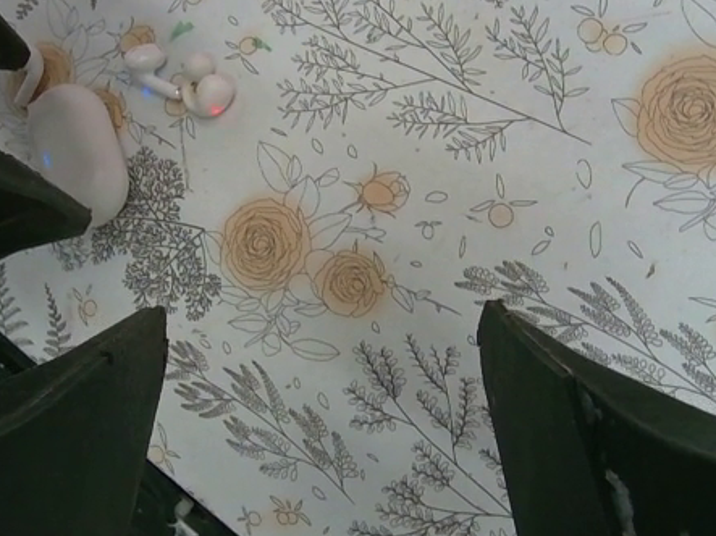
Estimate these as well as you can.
Between the point at (x=299, y=199) and the point at (x=519, y=335), the one more in the foreground is the point at (x=519, y=335).
The point at (x=346, y=213) sits 10.2 inches from the camera.
The estimated depth of the point at (x=335, y=173) from the camera is 10.3 inches.
Of the point at (x=574, y=89) and the point at (x=241, y=34), the camera is closer to the point at (x=574, y=89).
